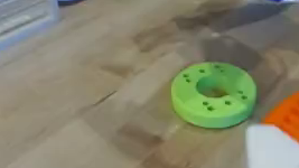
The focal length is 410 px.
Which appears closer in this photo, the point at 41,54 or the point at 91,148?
the point at 91,148

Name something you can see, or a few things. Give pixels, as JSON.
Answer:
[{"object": "bright green ring disc", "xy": [214, 91]}]

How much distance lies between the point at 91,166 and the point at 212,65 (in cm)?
16.4

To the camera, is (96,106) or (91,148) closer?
(91,148)

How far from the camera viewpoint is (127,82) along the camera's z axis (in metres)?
0.463

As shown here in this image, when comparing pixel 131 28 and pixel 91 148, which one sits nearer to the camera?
pixel 91 148

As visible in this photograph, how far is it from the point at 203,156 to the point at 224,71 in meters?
0.106

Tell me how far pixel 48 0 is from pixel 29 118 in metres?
0.186

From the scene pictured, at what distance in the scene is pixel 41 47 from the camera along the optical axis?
529mm

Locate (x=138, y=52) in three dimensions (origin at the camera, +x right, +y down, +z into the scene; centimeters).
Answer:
(-1.2, -3.9, 50.9)

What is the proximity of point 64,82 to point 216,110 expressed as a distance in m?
0.177

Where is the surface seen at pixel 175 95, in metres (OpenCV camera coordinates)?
(0.026, 0.012, 0.412)

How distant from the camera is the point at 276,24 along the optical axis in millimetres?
539

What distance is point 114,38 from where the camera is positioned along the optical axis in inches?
21.05

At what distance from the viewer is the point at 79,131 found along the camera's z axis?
410 mm

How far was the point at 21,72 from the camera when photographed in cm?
49.2

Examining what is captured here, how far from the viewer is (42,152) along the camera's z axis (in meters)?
0.393

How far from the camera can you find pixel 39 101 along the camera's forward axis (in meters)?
0.451
